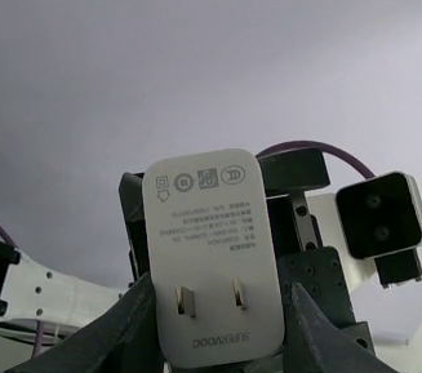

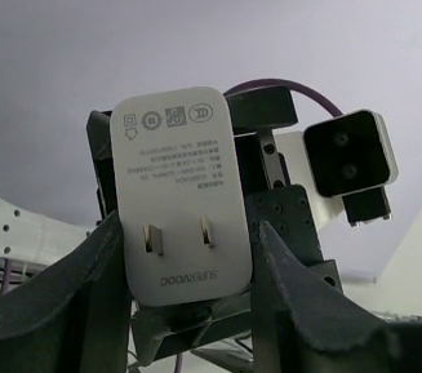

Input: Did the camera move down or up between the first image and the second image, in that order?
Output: down
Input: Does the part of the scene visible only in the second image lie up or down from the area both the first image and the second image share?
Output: down
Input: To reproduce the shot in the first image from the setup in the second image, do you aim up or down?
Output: up
